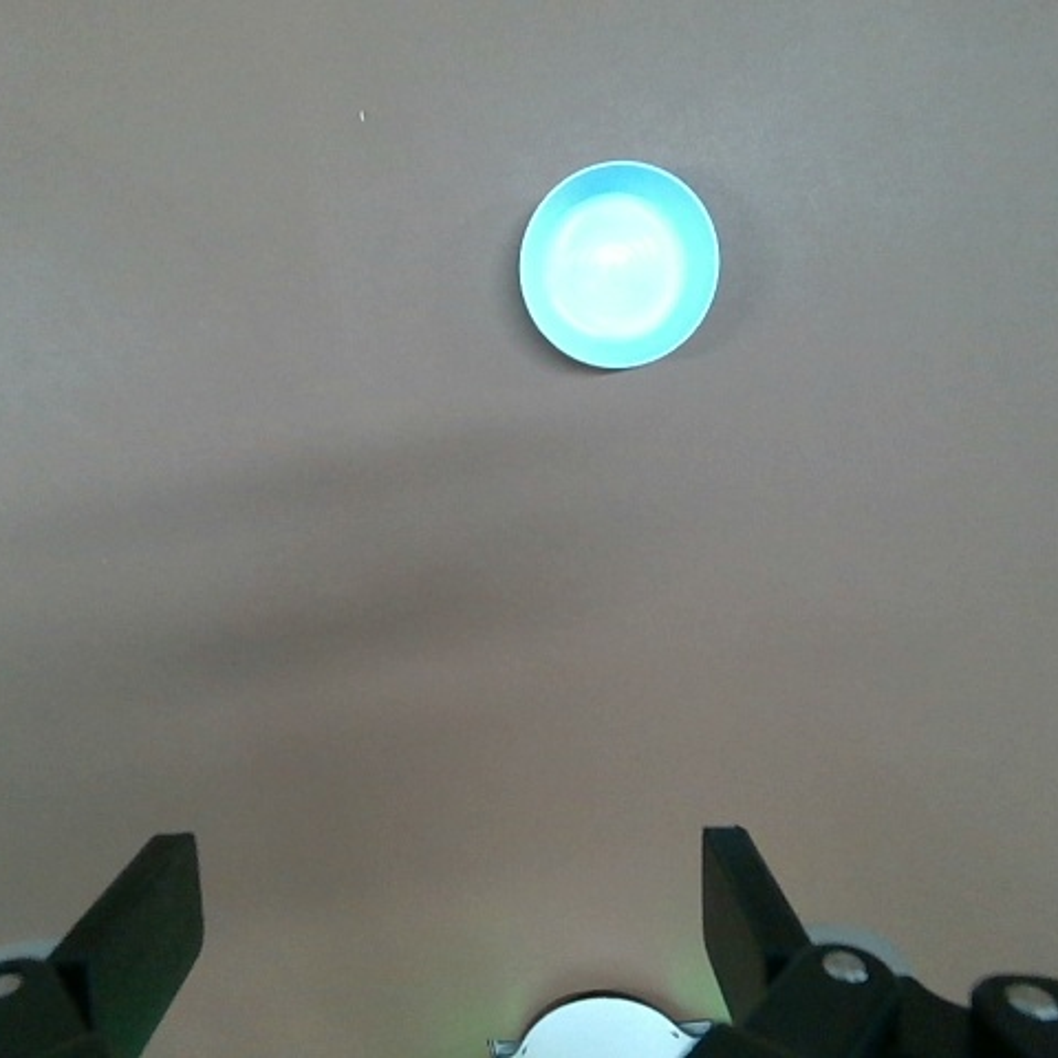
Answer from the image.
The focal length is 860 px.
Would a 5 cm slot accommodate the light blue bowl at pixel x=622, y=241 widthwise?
No.

